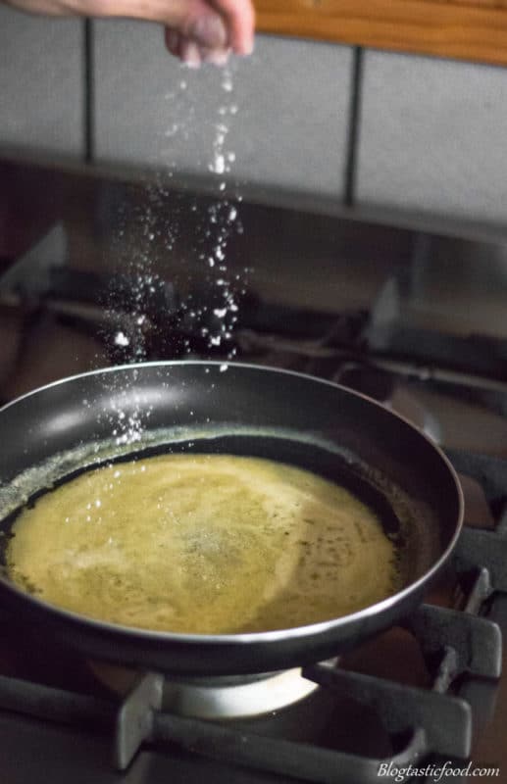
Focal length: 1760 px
What depth does the camera see the stove burner located at (217, 693) at in millimeters?
820mm

How long is it, the stove burner located at (217, 693) in millimeters?
100mm

